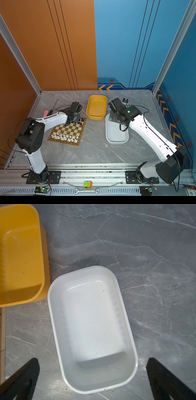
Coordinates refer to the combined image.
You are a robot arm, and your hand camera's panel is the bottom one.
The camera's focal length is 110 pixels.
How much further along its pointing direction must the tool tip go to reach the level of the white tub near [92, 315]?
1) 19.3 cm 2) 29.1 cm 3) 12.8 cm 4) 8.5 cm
1)
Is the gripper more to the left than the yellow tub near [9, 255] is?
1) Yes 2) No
2)
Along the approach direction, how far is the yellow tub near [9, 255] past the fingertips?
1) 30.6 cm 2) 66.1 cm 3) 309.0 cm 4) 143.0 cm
1)
